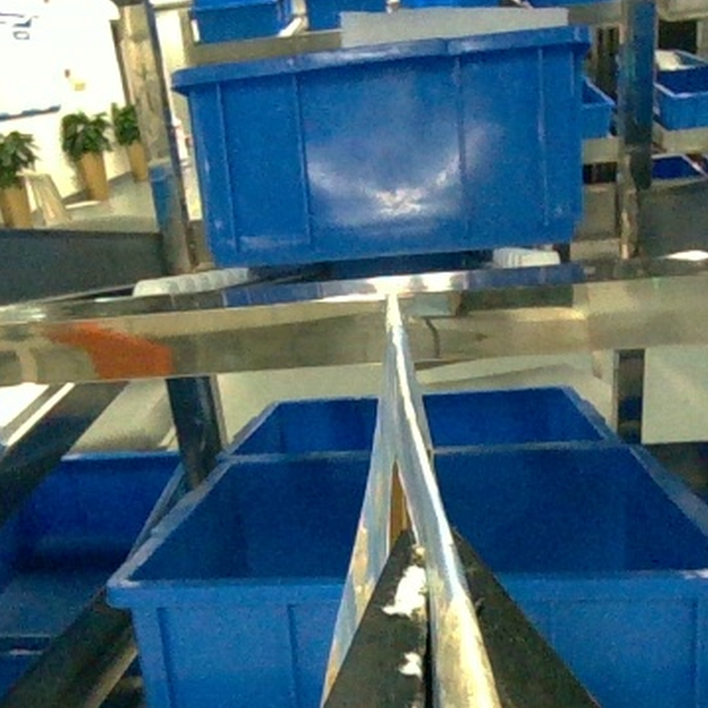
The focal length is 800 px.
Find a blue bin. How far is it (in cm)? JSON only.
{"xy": [346, 154], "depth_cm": 67.5}
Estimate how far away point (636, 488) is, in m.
0.803
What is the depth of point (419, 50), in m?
0.637
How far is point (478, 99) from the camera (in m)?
0.652
